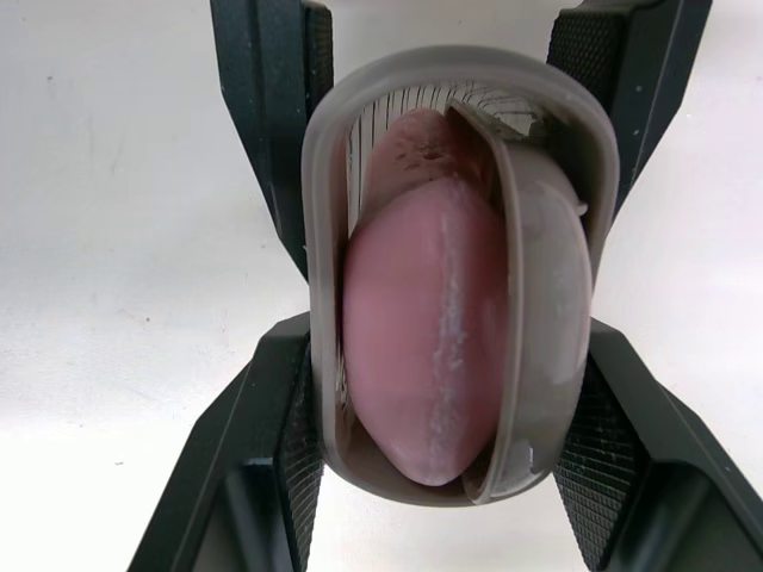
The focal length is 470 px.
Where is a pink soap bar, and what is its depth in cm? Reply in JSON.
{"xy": [425, 265], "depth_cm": 5.7}
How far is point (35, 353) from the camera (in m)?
0.143
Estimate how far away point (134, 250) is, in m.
0.139
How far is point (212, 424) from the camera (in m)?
0.061
